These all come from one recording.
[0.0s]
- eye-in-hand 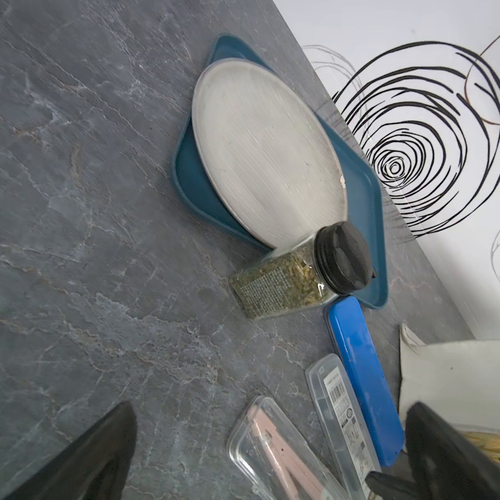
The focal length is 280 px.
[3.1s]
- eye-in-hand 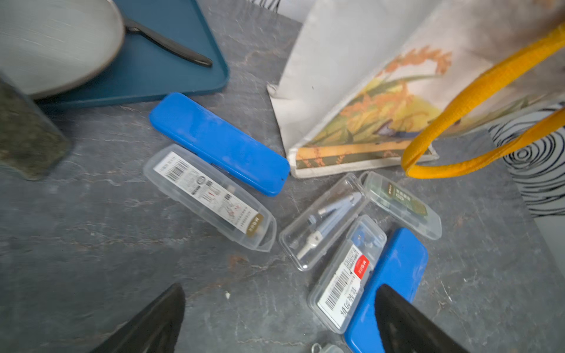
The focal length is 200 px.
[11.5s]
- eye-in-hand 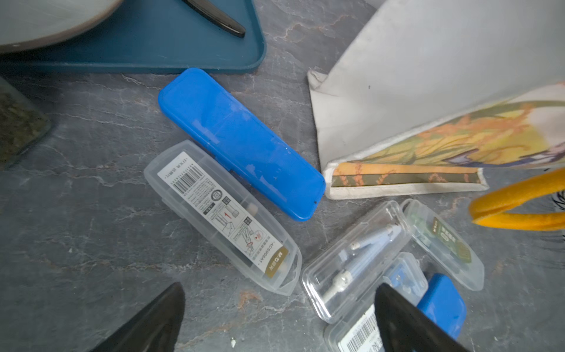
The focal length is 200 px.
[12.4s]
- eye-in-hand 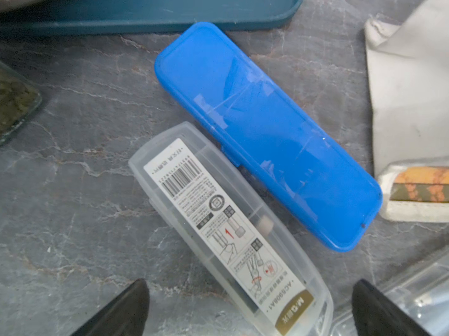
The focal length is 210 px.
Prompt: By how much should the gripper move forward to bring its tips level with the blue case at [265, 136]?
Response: Around 5.9 cm to go.

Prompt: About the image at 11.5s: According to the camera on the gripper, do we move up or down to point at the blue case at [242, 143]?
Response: Shift up.

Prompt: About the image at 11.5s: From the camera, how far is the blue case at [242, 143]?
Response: It's about 17.1 cm away.

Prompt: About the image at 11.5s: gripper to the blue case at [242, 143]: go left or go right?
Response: left

